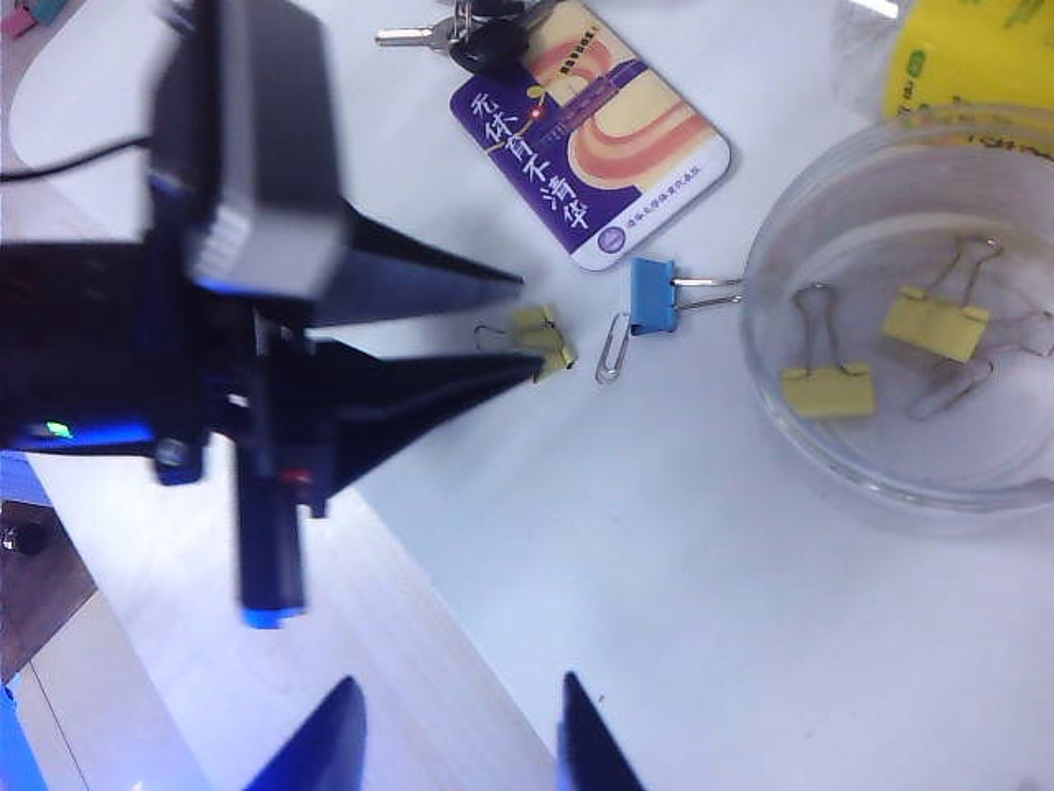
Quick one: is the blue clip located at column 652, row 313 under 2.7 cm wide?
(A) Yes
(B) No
A
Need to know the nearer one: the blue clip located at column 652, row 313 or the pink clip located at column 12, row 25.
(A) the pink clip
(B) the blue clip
B
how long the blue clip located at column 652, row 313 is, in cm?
2.6 cm.
